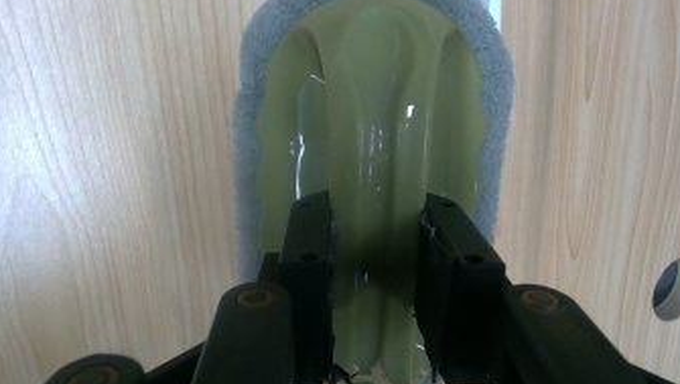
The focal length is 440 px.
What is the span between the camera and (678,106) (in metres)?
0.284

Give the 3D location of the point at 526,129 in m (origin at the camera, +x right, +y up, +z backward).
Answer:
(0.102, 0.034, -0.246)

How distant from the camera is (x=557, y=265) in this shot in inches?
10.89

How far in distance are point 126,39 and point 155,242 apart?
8.3 centimetres

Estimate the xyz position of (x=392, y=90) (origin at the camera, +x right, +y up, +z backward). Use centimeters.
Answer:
(1.1, 2.1, -9.2)

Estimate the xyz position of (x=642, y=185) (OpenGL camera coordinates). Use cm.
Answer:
(19.5, 0.4, -28.8)

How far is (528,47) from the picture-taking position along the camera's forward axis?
23.5 centimetres

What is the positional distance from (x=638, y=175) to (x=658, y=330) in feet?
0.426

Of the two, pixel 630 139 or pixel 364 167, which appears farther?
pixel 630 139

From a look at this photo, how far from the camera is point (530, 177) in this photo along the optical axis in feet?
0.834

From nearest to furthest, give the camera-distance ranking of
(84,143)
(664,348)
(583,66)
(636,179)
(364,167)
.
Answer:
(364,167), (84,143), (583,66), (636,179), (664,348)

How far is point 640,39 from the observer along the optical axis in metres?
0.261

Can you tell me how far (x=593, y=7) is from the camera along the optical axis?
0.245 m

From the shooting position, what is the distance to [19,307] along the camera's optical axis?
0.573ft

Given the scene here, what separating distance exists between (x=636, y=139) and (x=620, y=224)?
2.16 inches

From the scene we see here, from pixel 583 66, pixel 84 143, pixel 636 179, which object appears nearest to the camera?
pixel 84 143

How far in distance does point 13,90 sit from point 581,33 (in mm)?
270

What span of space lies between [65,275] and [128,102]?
3.01 inches

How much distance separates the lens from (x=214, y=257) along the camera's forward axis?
0.654 ft

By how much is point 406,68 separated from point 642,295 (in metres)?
0.314

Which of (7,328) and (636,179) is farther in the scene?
(636,179)

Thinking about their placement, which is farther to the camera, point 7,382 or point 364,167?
point 7,382

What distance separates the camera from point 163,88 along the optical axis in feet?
0.584
